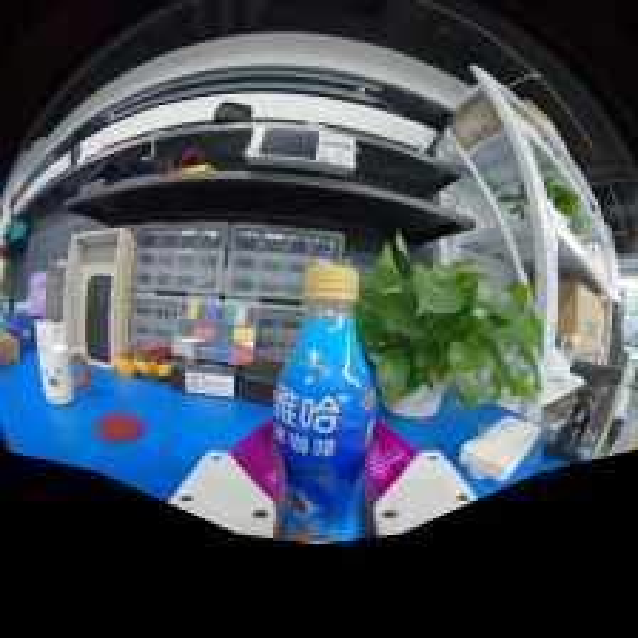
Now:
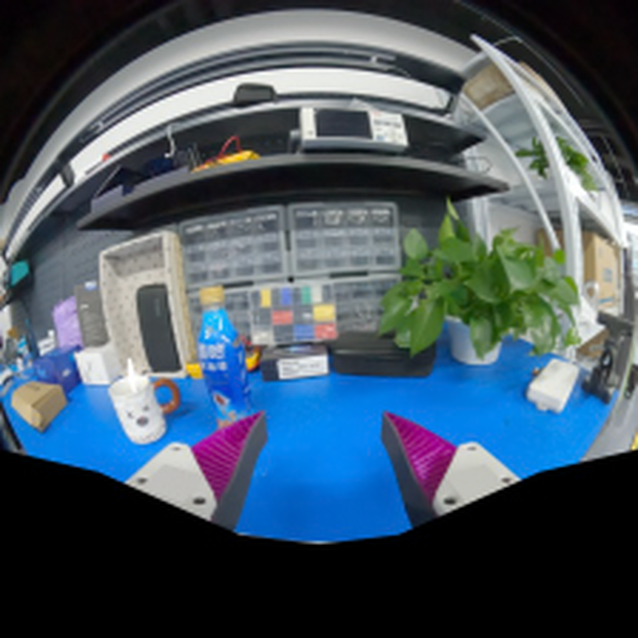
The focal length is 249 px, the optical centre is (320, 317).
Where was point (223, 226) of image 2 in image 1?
[174, 234]
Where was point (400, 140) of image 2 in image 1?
[346, 163]
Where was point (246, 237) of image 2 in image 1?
[190, 249]
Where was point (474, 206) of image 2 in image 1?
[442, 252]
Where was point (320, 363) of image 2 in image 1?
[226, 383]
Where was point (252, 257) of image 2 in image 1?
[191, 269]
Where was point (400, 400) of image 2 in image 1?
hidden
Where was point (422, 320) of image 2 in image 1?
hidden
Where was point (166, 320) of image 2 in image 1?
[105, 311]
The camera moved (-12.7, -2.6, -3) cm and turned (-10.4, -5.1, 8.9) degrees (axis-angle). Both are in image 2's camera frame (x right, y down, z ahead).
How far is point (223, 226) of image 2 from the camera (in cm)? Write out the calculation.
Match in image 1: (174, 234)
Lens distortion: too large to triangulate
Estimated depth ≈ 55.7 cm
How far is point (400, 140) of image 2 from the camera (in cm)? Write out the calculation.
Match in image 1: (346, 163)
Lens distortion: too large to triangulate
Estimated depth ≈ 37.9 cm
